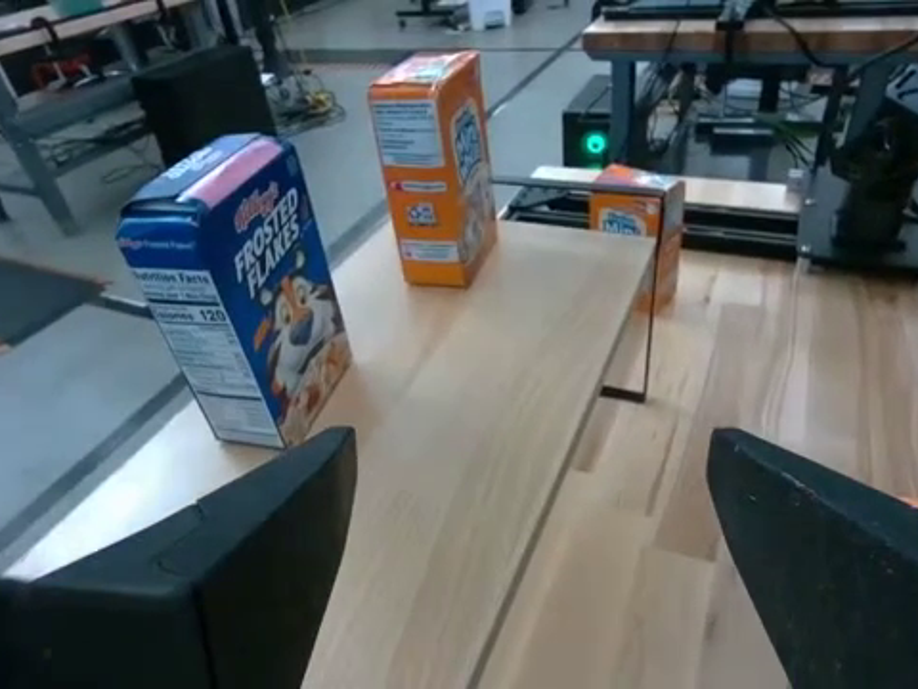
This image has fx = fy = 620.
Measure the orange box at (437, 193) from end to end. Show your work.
Real size ≈ 12.8 cm
Opposite edges: (421, 55), (448, 283)
Apparent size = √((448 - 421)² + (283 - 55)²) = 230 px
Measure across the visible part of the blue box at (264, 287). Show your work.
Real size ≈ 7.8 cm
Opposite edges: (165, 336), (325, 258)
Apparent size = √((325 - 165)² + (336 - 258)²) = 178 px
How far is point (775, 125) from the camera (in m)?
2.564
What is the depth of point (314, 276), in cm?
28.8
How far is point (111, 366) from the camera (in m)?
2.047
